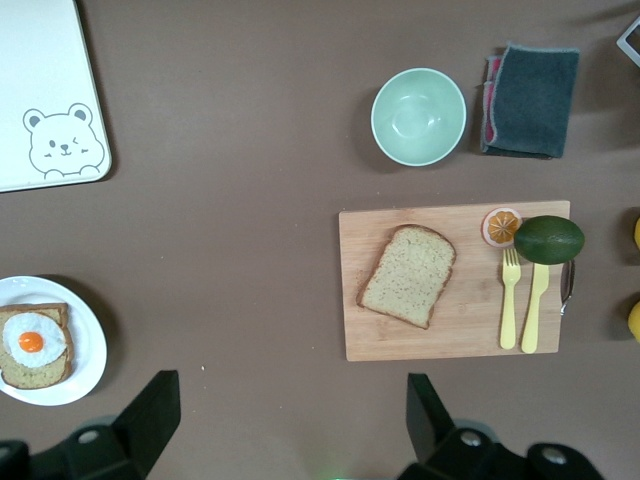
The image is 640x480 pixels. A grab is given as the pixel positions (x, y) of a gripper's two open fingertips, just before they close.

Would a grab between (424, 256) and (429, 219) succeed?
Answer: Yes

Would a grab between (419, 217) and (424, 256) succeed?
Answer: Yes

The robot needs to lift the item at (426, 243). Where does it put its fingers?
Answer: [[411, 219], [411, 256]]

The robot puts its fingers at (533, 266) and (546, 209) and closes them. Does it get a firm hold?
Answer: Yes

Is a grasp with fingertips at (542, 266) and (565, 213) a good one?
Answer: Yes

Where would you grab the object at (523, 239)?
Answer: [[528, 268], [562, 209]]

